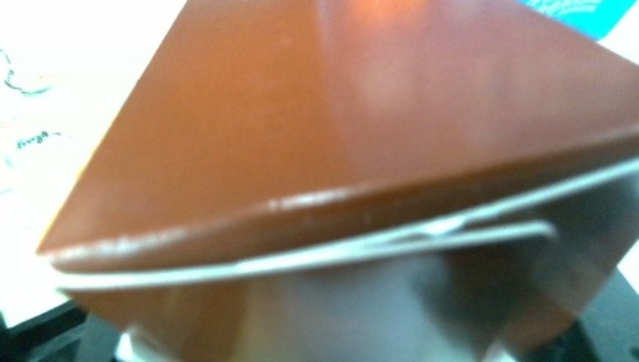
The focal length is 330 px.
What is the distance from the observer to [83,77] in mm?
142
